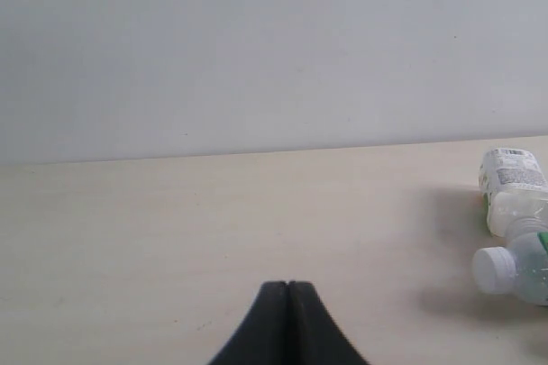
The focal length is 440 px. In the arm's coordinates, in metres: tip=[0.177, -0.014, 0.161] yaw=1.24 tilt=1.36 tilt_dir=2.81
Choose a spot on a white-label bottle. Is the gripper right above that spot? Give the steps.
White-label bottle: pixel (516, 189)
Spot straight below the gripper: below the image
Error right in the image ≈ 0.239 m
Error up in the image ≈ 0.316 m
Image right, in the arm's axes = (cos(yaw), sin(yaw)) = (cos(1.24), sin(1.24)) = (0.325, 0.946)
Image up, in the arm's axes = (-sin(yaw), cos(yaw)) = (-0.946, 0.325)
Move = error right × image right + error up × image up = 0.239 × (0.325, 0.946) + 0.316 × (-0.946, 0.325) = (-0.221, 0.329) m
New position = tip + move = (0.177, -0.014) + (-0.221, 0.329) = (-0.044, 0.315) m
Distance to move = √((-0.221)² + 0.329²) = 0.396 m
Lined up (within 0.02 m)? 0.396 ≥ 0.02, so no
